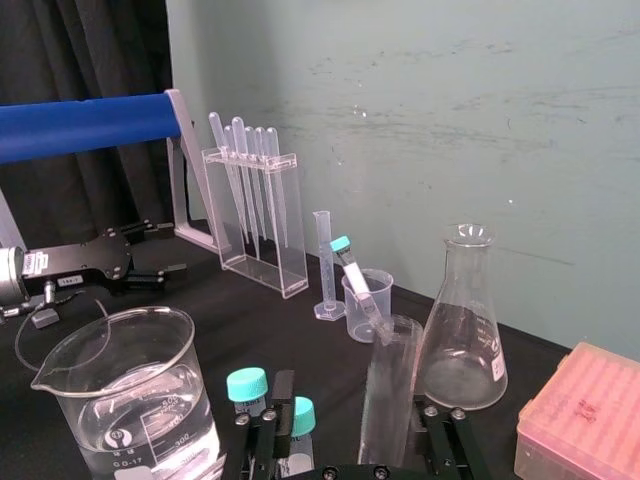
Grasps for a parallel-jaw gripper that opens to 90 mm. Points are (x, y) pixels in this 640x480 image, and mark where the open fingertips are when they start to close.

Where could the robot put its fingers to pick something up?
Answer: [[215, 426], [289, 405]]

